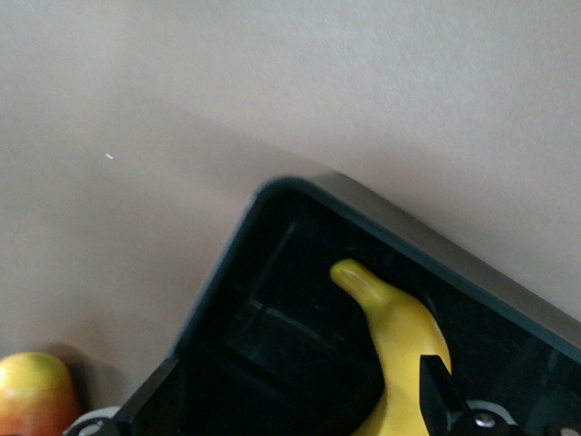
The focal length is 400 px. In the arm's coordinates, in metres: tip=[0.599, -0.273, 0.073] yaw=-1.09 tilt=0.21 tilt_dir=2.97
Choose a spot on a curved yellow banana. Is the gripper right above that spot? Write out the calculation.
Curved yellow banana: at (404, 331)
Where the gripper would land: (328, 289)
Gap right in the image ≈ 0.043 m
Gap up in the image ≈ -0.004 m
Image right, in the arm's axes = (cos(yaw), sin(yaw)) = (cos(-1.09), sin(-1.09)) = (0.462, -0.887)
Image up, in the arm's axes = (-sin(yaw), cos(yaw)) = (0.887, 0.462)
Move = gap right × image right + gap up × image up = 0.043 × (0.462, -0.887) + (-0.004) × (0.887, 0.462) = (0.016, -0.040) m
Target = tip + move = (0.599, -0.273) + (0.016, -0.040) = (0.615, -0.313) m
Length of the move = √(0.016² + (-0.040)²) = 0.043 m
Lined up (within 0.02 m)? 0.043 ≥ 0.02, so no
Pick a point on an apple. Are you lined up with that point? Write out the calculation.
Apple: at (39, 402)
Where the gripper would land: (328, 289)
Gap right in the image ≈ -0.177 m
Gap up in the image ≈ -0.070 m
Image right, in the arm's axes = (cos(yaw), sin(yaw)) = (cos(-1.09), sin(-1.09)) = (0.462, -0.887)
Image up, in the arm's axes = (-sin(yaw), cos(yaw)) = (0.887, 0.462)
Move = gap right × image right + gap up × image up = -0.177 × (0.462, -0.887) + (-0.070) × (0.887, 0.462) = (-0.144, 0.125) m
Target = tip + move = (0.599, -0.273) + (-0.144, 0.125) = (0.455, -0.148) m
Length of the move = √((-0.144)² + 0.125²) = 0.191 m
Lined up (within 0.02 m)? 0.191 ≥ 0.02, so no
